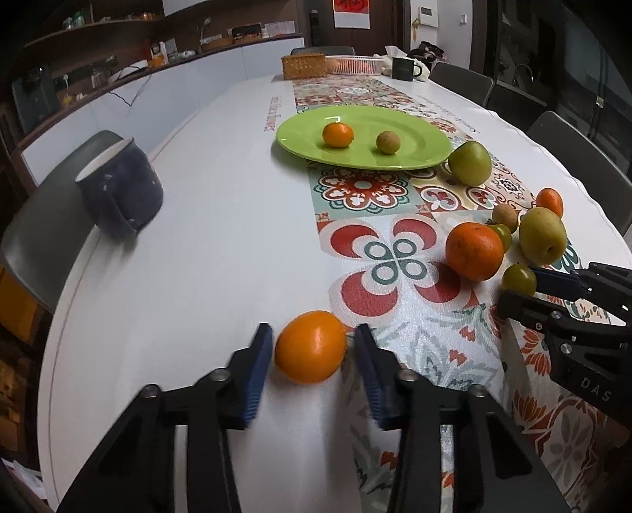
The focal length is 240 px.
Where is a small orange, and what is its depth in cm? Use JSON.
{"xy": [311, 352], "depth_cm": 9.9}
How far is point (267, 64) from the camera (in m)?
1.315
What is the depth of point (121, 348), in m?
0.129
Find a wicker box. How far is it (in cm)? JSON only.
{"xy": [304, 66], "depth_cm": 63.7}
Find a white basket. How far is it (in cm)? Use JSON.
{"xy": [358, 64], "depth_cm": 66.3}
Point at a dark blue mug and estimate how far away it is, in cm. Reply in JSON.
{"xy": [118, 189], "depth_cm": 16.2}
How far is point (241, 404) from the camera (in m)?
0.068
